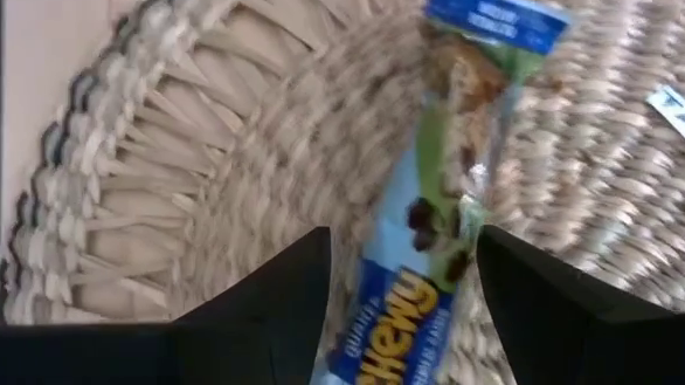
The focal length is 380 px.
Before grasping the white label strip, what lateral and vertical alignment move is needed? Round it.
Answer: You'd go 9 centimetres right and 4 centimetres up.
What's the approach-axis offset to the white label strip from the fingertips? Round it.
Answer: 3 centimetres ahead.
